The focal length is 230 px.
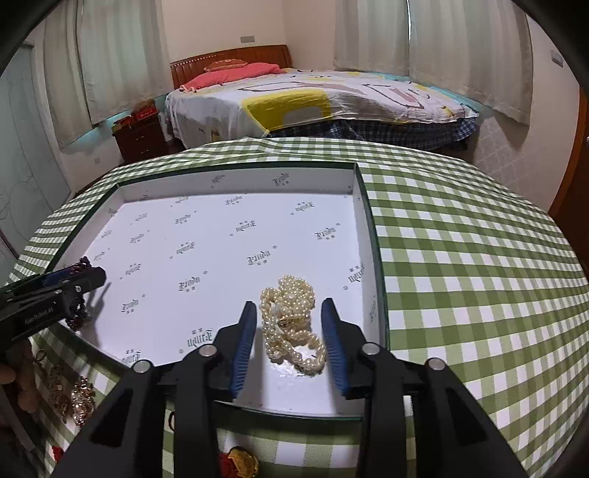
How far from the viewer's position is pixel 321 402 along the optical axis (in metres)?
0.102

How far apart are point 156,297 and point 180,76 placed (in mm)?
2447

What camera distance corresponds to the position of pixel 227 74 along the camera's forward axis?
1455 millimetres

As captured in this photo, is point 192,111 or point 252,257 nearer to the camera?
point 252,257

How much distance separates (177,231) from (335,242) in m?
0.152

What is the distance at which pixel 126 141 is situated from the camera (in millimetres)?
1445

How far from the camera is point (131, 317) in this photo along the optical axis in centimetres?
14.5

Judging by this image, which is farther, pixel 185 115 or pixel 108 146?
pixel 108 146

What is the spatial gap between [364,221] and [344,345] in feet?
0.358

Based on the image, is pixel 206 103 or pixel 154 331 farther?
pixel 206 103

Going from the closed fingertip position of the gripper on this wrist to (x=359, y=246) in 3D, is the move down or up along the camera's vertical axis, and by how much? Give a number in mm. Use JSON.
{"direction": "up", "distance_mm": 41}

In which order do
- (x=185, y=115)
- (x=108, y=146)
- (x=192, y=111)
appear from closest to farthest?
(x=192, y=111) → (x=185, y=115) → (x=108, y=146)

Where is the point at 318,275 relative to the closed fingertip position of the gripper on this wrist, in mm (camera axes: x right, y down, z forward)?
(22, -20, 30)

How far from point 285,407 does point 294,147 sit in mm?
387

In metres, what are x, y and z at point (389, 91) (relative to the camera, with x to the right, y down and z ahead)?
(0.414, -0.648, 0.667)

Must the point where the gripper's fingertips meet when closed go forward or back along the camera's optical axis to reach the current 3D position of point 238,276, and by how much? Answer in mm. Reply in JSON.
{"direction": "forward", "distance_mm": 36}

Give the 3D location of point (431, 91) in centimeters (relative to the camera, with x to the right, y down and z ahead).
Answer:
(84.5, -93.8, 85.3)

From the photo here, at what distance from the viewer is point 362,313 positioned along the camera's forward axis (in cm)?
13.5

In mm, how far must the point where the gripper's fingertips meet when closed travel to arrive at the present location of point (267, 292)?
20

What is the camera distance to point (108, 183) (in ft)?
1.129

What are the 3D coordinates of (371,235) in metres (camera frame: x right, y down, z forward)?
(0.056, -0.011, 0.142)

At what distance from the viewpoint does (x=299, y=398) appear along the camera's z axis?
0.343ft

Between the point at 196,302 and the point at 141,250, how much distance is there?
0.100m

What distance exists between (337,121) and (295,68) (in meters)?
2.392

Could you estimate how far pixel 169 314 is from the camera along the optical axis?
5.73 inches

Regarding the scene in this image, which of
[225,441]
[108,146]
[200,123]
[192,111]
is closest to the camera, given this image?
[225,441]

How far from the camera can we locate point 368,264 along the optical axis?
14.4 cm
